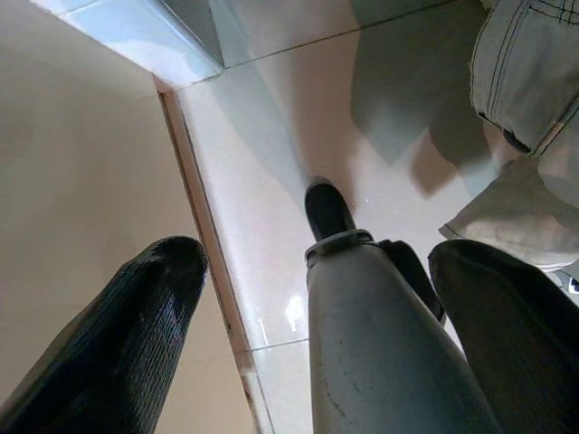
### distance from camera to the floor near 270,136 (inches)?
It's 24.1 inches away.

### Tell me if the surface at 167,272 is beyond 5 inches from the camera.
no

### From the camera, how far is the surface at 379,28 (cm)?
About 56.4 centimeters from the camera.

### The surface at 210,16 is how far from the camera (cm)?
Around 57.2 centimeters.

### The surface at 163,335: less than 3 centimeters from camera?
no

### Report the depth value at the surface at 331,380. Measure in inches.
It's about 5.3 inches away.

